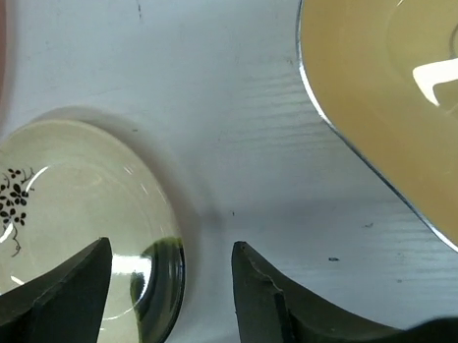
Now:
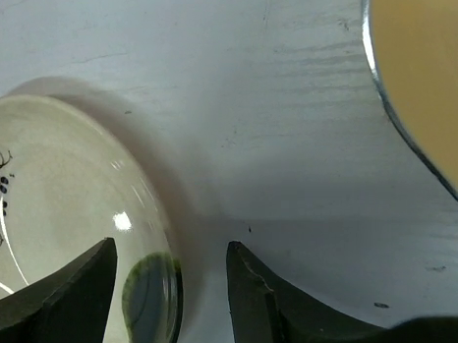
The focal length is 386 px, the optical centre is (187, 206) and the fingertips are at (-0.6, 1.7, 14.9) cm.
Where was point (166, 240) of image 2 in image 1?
[170, 228]
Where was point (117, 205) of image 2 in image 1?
[127, 204]
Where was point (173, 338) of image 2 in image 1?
[175, 311]
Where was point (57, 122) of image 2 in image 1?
[78, 140]
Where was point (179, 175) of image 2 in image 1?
[178, 176]
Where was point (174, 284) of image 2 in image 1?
[178, 264]
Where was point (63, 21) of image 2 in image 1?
[81, 63]
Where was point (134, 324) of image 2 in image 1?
[141, 303]
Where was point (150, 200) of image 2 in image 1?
[158, 195]
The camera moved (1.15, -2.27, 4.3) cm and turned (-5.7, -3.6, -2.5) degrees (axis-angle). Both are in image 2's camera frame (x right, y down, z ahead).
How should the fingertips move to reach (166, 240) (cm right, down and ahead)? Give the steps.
Same point in image 1: (170, 228)
Lens distortion: small
Corrected for the turn = (170, 228) rotated by (5.7, 3.6, 2.5) degrees = (194, 189)
Parallax in y = 189 - 240 = -51 px
Pixels from centre = 189 - 206 = -17 px
Depth = (focal length · move down - pixels from centre · move ahead) / parallax = (386 · (-2.27) - (-17) · 4.3) / (-51) = (-876.22 - (-73.1)) / (-51) = -803.12 / (-51) = 15.7 cm
Right of the camera = (x - centre x) · depth / focal length = (166 - 187) · 15.7 / 386 = -0.9 cm
Down from the camera = (y - centre y) · depth / focal length = (240 - 206) · 15.7 / 386 = 1.4 cm
Offset = (right, down, depth) - fingertips = (-0.9, 1.4, 15.7) - (-0.6, 1.7, 14.9) = (-0.3, -0.3, 0.8) cm
Between the fingers? maybe
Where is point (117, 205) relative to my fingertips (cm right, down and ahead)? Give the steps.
Same point in image 1: (127, 204)
Lens distortion: small
Corrected for the turn = (127, 204) rotated by (5.7, 3.6, 2.5) degrees = (152, 164)
Parallax in y = 164 - 205 = -41 px
Pixels from centre = 164 - 206 = -42 px
Depth = (focal length · move down - pixels from centre · move ahead) / parallax = (386 · (-2.27) - (-42) · 4.3) / (-41) = (-876.22 - (-180.6)) / (-41) = -695.62 / (-41) = 17.0 cm
Right of the camera = (x - centre x) · depth / focal length = (117 - 187) · 17.0 / 386 = -3.1 cm
Down from the camera = (y - centre y) · depth / focal length = (205 - 206) · 17.0 / 386 = 0.0 cm
Offset = (right, down, depth) - fingertips = (-3.1, 0.0, 17.0) - (-0.6, 1.7, 14.9) = (-2.5, -1.7, 2.1) cm
Between the fingers? no
